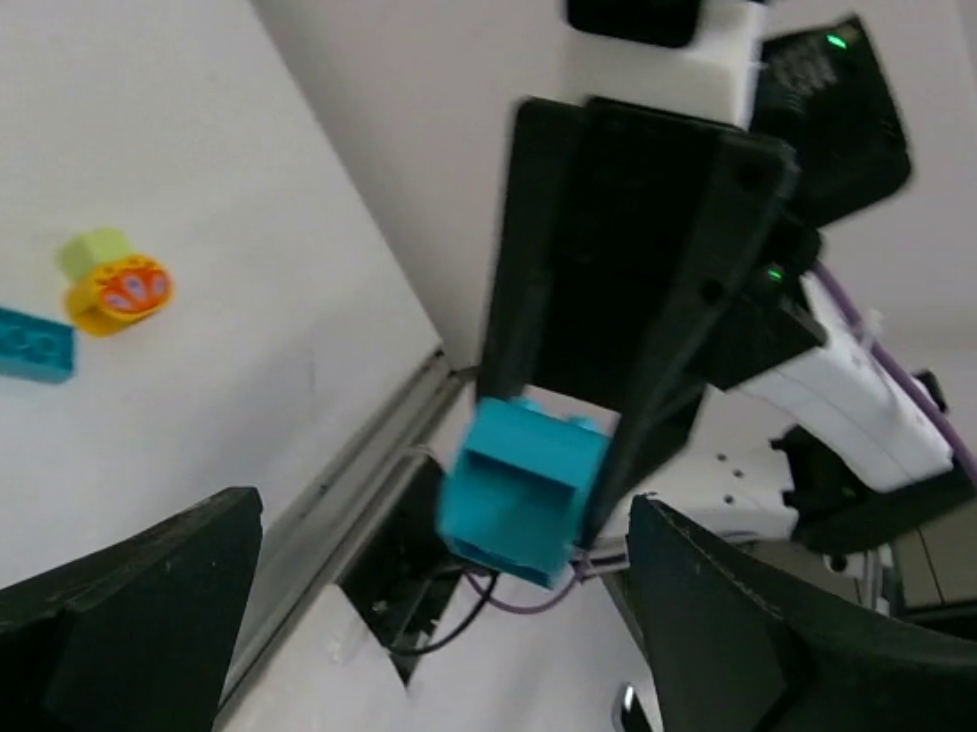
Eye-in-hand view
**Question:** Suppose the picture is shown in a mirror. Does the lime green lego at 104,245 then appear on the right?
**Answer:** yes

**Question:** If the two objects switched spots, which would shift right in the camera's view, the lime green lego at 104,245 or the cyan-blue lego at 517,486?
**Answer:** the lime green lego

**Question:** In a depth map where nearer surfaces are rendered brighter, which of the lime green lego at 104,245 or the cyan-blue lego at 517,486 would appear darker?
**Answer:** the lime green lego

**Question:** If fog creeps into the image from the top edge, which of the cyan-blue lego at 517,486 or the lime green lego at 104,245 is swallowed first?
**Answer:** the lime green lego

